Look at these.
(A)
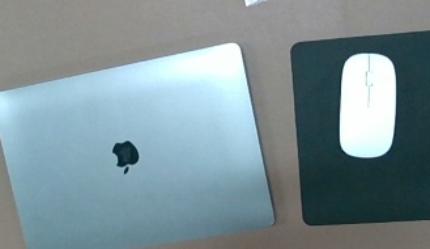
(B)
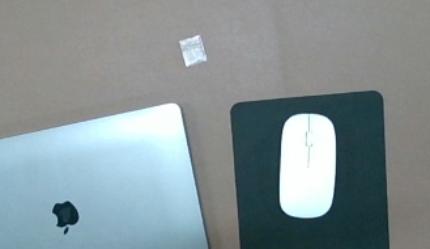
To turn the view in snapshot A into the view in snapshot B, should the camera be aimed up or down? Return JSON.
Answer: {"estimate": "up"}
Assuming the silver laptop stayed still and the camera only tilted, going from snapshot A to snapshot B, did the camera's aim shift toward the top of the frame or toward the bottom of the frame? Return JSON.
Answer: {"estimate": "toward the top of the frame"}
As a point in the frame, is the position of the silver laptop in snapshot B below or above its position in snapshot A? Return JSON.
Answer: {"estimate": "below"}
